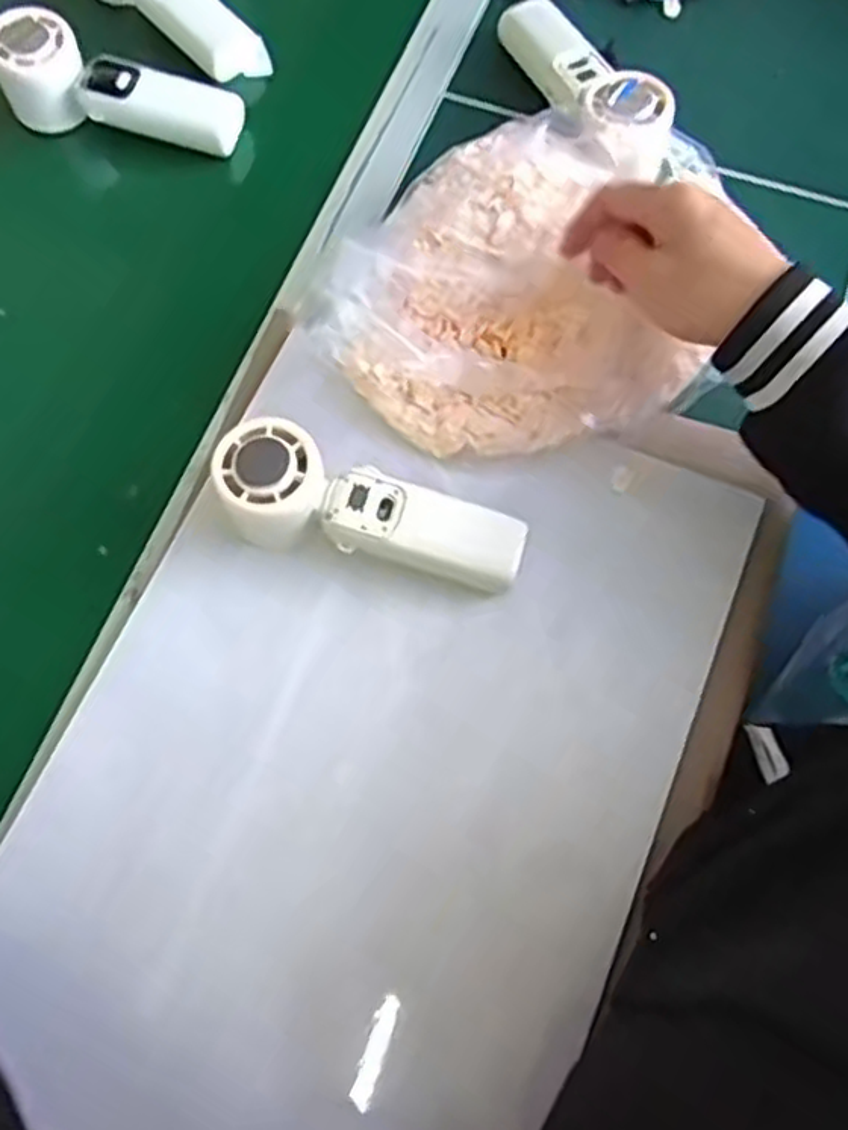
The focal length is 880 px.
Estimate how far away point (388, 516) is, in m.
0.454
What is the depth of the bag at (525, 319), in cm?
51.7
